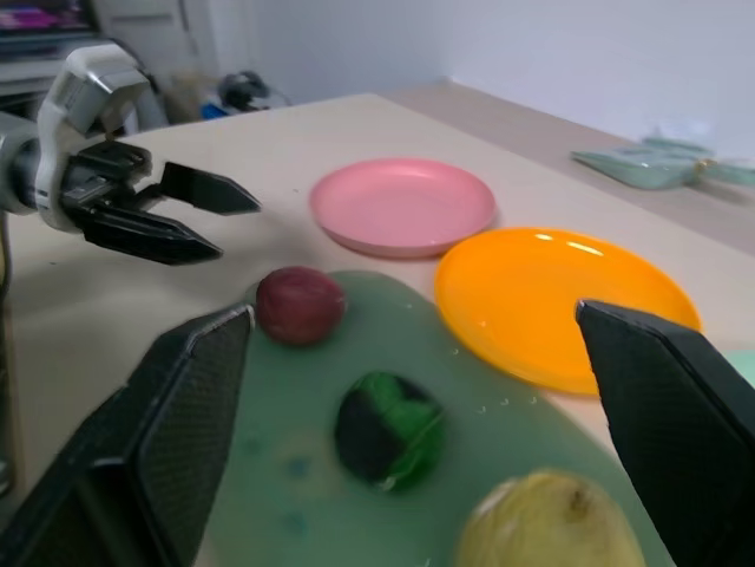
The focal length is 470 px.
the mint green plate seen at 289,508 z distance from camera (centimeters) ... 24.7
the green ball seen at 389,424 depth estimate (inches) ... 8.9
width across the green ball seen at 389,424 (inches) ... 2.2
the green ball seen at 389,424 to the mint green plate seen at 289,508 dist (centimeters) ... 7.6
